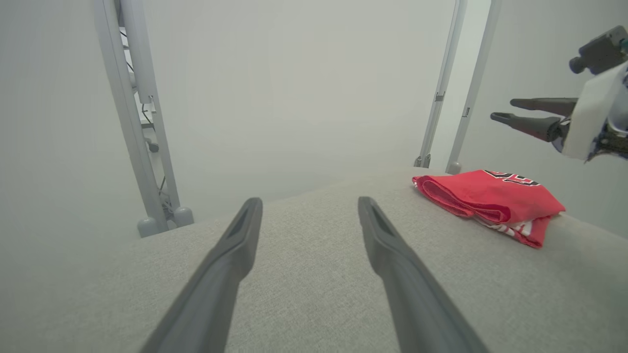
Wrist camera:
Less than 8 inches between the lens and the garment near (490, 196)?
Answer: no
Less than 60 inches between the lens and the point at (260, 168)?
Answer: yes
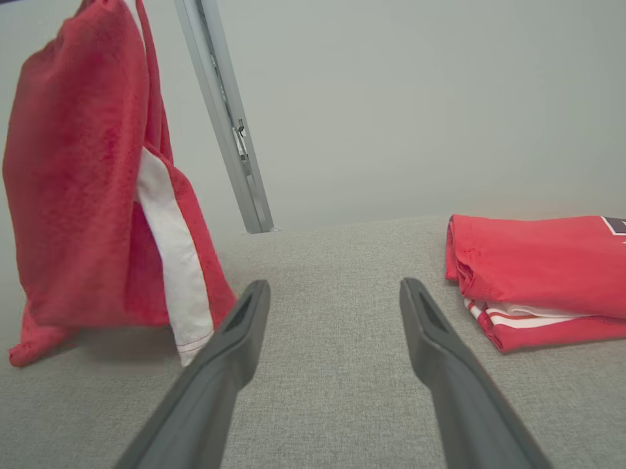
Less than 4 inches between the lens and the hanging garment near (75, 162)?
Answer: no
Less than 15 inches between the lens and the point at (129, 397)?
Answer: yes
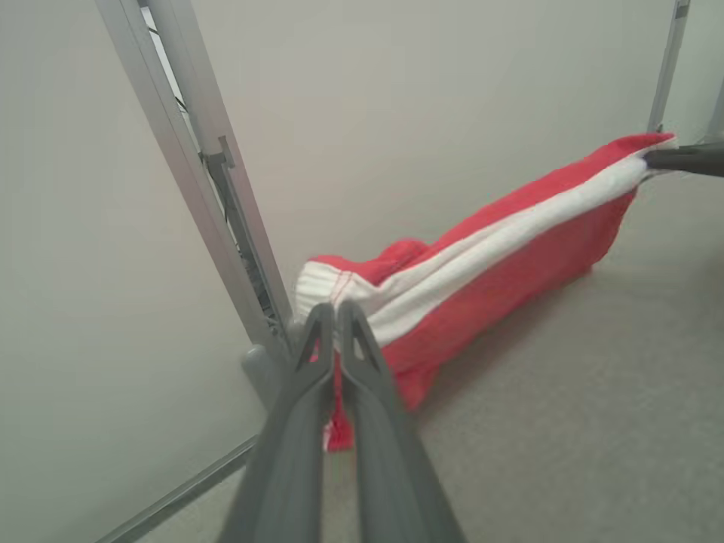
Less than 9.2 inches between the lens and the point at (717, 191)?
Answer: no
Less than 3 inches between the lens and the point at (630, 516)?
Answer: no
